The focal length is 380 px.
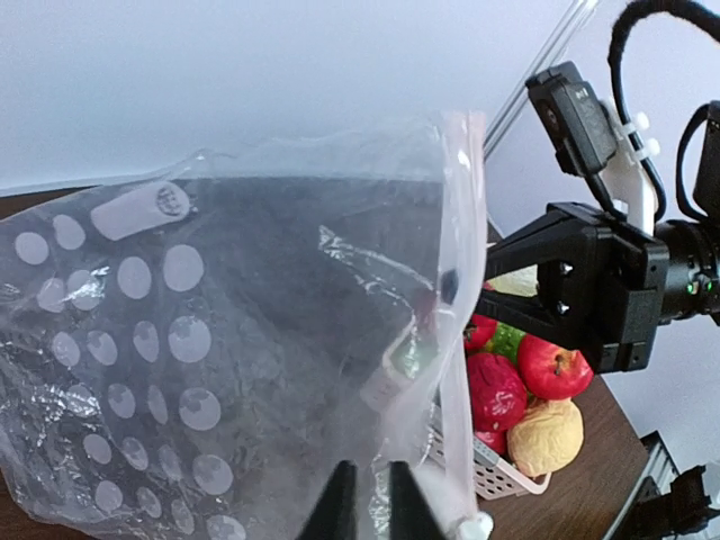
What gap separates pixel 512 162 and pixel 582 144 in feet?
2.242

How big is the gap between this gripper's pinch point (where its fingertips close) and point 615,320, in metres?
0.133

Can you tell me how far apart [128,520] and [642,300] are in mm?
251

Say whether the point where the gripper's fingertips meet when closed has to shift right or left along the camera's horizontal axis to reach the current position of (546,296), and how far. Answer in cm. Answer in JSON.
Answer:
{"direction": "right", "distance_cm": 9.5}

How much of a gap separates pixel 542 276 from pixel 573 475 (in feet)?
1.313

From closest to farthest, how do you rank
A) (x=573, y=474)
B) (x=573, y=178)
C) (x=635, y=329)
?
1. (x=635, y=329)
2. (x=573, y=474)
3. (x=573, y=178)

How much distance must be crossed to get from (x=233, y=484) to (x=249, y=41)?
479mm

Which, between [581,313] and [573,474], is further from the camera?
[573,474]

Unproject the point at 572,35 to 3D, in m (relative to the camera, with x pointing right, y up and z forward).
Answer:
(0.412, 0.500, 0.580)

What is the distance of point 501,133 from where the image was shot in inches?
29.76

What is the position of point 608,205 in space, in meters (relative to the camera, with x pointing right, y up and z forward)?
(0.123, 0.039, 0.166)

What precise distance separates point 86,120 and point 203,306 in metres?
0.430

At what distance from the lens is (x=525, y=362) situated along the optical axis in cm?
30.2

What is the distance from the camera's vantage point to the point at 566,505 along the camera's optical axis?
0.387 meters

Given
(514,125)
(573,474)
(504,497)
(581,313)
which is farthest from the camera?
(514,125)

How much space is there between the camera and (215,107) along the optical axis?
1.470 feet

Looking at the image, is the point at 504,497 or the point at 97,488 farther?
the point at 504,497

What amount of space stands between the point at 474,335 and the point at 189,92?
44.8 centimetres

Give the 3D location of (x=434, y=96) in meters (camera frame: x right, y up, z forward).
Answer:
(0.117, 0.333, 0.617)

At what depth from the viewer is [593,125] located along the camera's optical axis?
14.1 centimetres

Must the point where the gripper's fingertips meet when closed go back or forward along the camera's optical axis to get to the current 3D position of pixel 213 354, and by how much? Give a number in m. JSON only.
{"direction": "forward", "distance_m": 0.030}

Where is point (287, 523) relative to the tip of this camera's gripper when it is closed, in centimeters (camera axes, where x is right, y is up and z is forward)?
(-2.9, -3.0, 1.7)

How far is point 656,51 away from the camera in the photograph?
1.506 feet

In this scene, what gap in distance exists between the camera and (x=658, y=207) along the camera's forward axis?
14.4 centimetres

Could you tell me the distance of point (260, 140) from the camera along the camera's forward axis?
0.529 meters

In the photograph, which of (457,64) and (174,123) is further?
(457,64)

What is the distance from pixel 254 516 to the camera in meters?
0.113
